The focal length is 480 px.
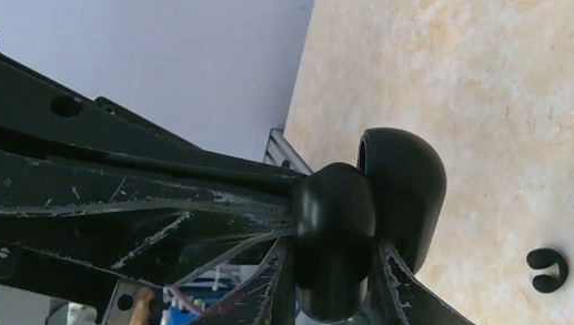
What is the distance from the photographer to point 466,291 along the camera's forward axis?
341 millimetres

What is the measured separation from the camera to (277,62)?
2.686 feet

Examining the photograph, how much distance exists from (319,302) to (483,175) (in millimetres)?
249

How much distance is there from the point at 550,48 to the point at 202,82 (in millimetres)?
592

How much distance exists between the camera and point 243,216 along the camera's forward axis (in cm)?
14.4

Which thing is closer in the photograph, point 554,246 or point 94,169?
point 94,169

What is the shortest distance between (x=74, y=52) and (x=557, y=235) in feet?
2.27

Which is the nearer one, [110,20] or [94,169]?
[94,169]

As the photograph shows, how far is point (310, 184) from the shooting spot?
127 mm

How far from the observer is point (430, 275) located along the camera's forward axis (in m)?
0.38

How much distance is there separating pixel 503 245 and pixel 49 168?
0.28m

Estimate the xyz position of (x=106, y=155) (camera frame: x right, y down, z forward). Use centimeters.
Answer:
(-5.3, -0.2, 14.9)

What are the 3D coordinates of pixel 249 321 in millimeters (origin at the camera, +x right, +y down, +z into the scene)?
(-7, 28, 86)

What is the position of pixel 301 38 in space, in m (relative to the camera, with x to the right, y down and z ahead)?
(0.027, -0.207, 0.813)

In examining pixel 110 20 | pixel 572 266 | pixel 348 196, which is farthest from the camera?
pixel 110 20

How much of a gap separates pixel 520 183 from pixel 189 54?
0.59 meters

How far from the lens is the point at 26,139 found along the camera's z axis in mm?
150

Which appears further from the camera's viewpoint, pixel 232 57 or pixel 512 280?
pixel 232 57

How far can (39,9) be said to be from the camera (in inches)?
27.99

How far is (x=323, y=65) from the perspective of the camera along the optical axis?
676 mm

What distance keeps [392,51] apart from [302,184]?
0.40 metres

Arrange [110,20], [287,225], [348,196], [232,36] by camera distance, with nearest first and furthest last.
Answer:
[348,196] < [287,225] < [110,20] < [232,36]

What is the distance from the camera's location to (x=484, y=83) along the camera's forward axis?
351 millimetres
